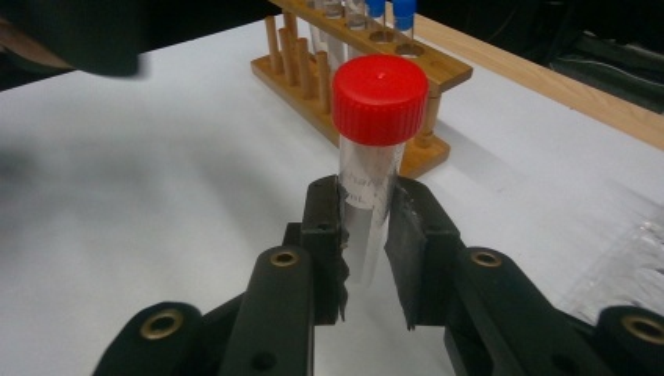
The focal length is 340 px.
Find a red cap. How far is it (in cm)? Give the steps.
Location: (379, 83)
Opposite edges: (332, 100), (425, 100)
Apparent span = 425 - 332 = 93 px
Actual span ≈ 1.6 cm
Distance = focal length * actual span / apparent span = 340 * 1.6 / 93 = 5.8 cm
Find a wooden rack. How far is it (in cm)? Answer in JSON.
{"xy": [293, 71], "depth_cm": 34.4}
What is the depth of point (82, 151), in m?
0.314
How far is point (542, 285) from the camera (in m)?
0.214
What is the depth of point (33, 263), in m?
0.233
